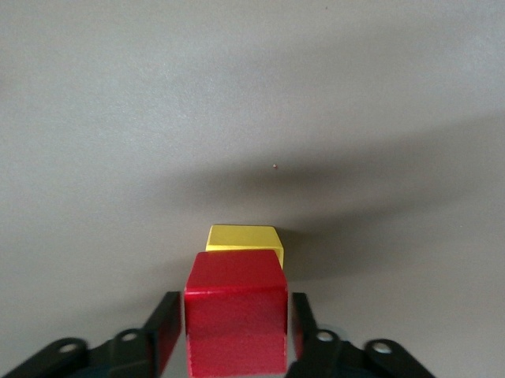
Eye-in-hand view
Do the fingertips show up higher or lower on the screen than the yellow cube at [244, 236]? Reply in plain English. In the photo, the fingertips appear lower than the yellow cube at [244, 236].
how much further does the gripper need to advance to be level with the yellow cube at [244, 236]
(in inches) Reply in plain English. Depth-wise, along the approach, the yellow cube at [244, 236] lies in front of the fingers by 2.0 inches.
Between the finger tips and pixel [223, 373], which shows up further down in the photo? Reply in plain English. In the photo, pixel [223, 373] appears further down.
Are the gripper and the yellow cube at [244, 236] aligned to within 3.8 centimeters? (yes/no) yes
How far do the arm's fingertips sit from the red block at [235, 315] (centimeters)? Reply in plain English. The Euclidean distance from the gripper fingertips to the red block at [235, 315] is 2.1 centimeters.
